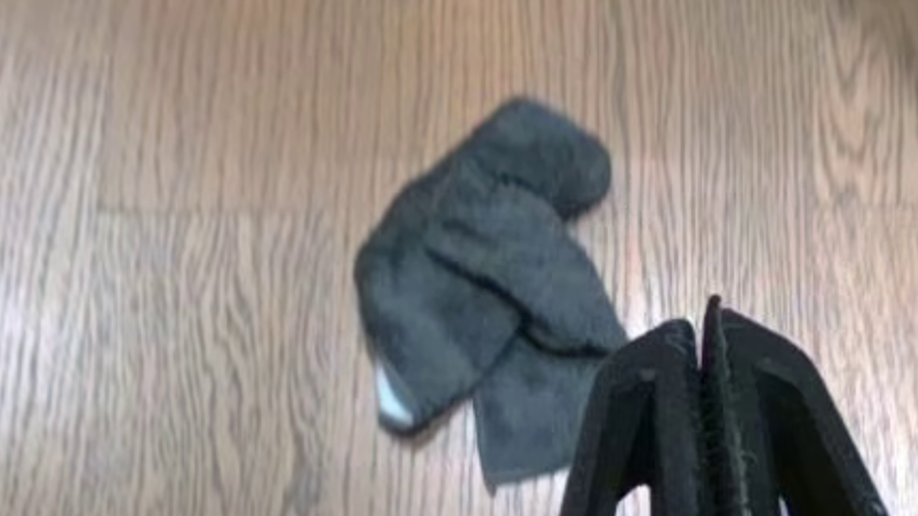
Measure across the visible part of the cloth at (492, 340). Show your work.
Real size ≈ 18.8 cm
Endpoints: (476, 130), (503, 484)
Size in pixels = √((503 − 476)² + (484 − 130)²) = 355 px
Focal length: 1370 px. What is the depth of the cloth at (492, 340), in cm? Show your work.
Distance = focal length × real size / size in pixels = 1370 × 18.8 / 355 = 72.6 cm
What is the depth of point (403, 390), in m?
0.69
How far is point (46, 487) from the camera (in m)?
0.69
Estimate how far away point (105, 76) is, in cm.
75.0
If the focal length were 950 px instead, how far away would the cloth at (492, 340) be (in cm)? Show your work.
Distance = focal length × real size / size in pixels = 950 × 18.8 / 355 = 50.3 cm
